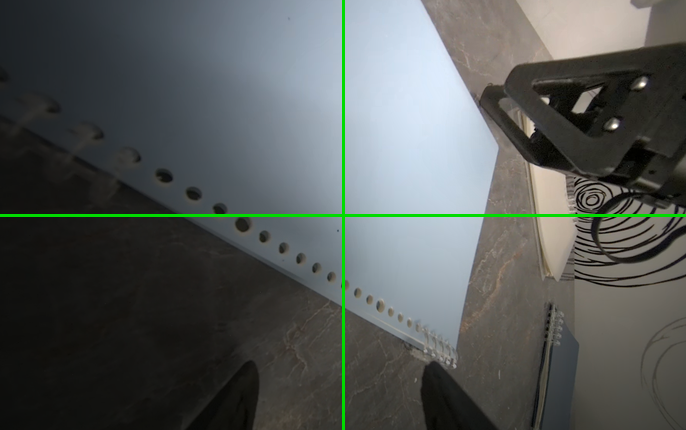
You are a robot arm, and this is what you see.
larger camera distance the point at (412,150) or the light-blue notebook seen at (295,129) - The point at (412,150).
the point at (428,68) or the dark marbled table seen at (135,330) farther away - The point at (428,68).
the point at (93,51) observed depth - 76 mm.
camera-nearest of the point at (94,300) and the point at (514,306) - The point at (94,300).
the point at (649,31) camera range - 387 mm.
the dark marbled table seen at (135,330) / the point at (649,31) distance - 663 mm.
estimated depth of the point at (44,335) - 69 mm.
